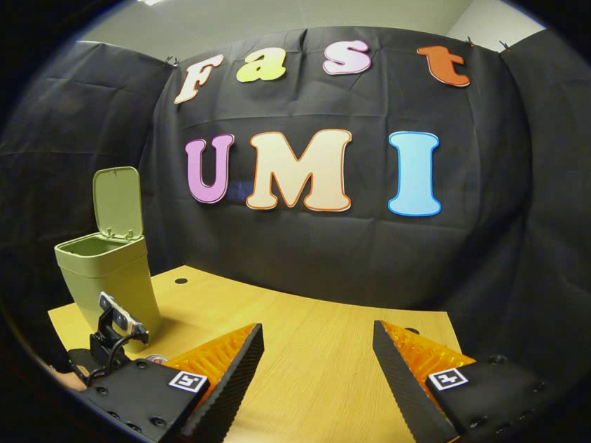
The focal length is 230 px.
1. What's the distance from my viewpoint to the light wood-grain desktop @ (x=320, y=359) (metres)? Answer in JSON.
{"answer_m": 0.42}
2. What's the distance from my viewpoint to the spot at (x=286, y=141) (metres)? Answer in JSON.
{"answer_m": 0.72}
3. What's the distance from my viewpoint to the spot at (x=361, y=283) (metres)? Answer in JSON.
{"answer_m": 0.69}
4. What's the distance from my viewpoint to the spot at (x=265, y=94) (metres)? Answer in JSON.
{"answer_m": 0.73}
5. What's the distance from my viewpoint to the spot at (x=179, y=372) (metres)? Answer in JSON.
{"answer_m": 0.07}
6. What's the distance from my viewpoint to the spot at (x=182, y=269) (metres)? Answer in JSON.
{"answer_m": 0.97}
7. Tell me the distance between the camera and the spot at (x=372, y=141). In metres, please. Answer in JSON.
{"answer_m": 0.62}
